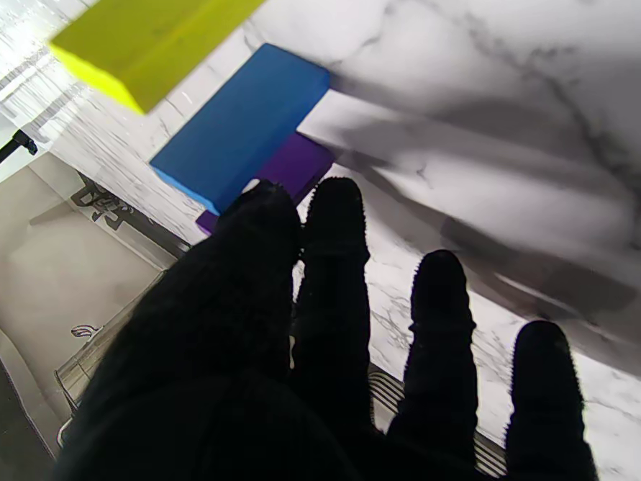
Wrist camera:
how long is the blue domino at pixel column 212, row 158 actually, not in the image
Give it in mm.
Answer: 43mm
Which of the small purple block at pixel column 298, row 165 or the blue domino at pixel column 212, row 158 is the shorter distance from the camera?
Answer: the blue domino
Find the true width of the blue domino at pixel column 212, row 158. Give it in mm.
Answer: 21mm
